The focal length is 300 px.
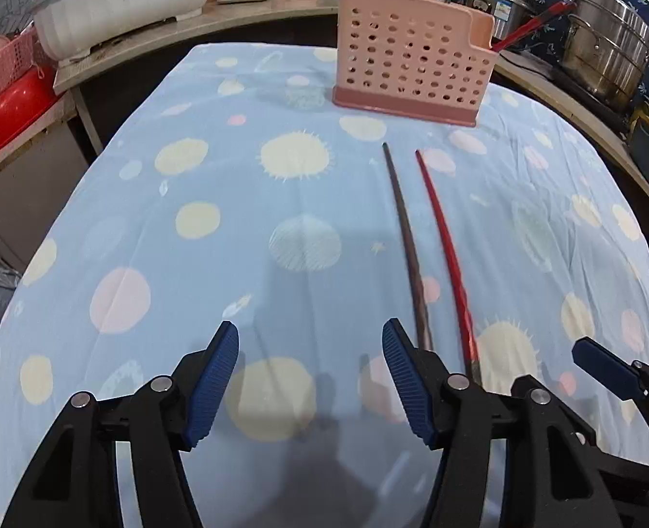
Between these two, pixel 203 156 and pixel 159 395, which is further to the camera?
pixel 203 156

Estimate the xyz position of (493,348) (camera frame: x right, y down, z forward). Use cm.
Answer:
(10.9, 5.5, 16.5)

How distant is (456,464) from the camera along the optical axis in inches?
1.95

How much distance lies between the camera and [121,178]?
8.60 inches

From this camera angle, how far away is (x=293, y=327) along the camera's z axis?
16.5 centimetres

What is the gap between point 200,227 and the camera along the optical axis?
19.8 cm

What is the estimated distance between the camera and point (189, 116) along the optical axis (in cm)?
27.5

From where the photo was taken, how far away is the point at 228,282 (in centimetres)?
17.7

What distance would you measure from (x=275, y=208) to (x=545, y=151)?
36.8cm

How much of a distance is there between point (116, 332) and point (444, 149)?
323 mm

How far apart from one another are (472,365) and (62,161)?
0.691 m

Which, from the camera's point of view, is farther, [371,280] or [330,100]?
[330,100]

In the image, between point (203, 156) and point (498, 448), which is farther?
point (203, 156)

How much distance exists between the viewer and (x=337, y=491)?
116mm

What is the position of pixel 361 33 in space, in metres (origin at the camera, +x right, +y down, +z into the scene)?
(0.041, -0.233, 0.235)

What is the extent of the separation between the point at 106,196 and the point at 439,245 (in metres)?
0.279

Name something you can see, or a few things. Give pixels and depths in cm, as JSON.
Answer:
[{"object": "brown chopstick", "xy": [405, 241], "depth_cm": 20.5}]

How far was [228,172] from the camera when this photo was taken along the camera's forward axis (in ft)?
0.760
